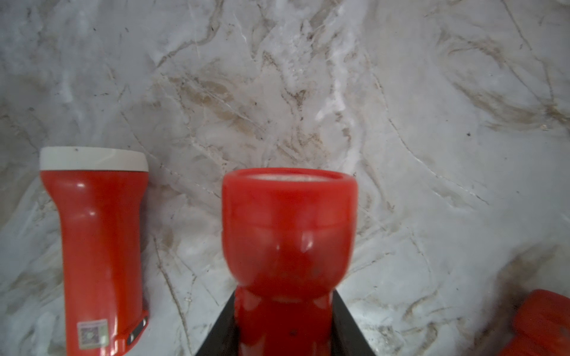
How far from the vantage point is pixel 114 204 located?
115mm

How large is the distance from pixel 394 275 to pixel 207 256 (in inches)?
5.56

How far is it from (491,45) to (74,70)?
32.9 centimetres

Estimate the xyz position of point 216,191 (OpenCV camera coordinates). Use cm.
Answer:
(-4.9, 0.4, 14.8)

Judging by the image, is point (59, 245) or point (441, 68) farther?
point (441, 68)

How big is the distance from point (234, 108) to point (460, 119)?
0.18m

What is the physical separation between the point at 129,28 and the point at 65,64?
0.172 feet

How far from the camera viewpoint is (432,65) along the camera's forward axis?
0.16 m

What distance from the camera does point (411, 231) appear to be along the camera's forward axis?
0.506ft

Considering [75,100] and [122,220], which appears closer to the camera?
[122,220]

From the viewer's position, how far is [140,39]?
15.1cm

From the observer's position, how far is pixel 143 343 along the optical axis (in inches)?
5.52

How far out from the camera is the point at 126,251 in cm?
12.2

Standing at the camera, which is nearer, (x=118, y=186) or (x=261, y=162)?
(x=118, y=186)

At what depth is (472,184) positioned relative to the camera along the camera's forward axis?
159 mm

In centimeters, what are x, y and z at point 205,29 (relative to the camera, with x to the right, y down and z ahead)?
(-5.9, -11.3, 15.4)

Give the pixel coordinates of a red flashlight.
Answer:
[289,222]

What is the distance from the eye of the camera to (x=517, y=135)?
16.3 centimetres
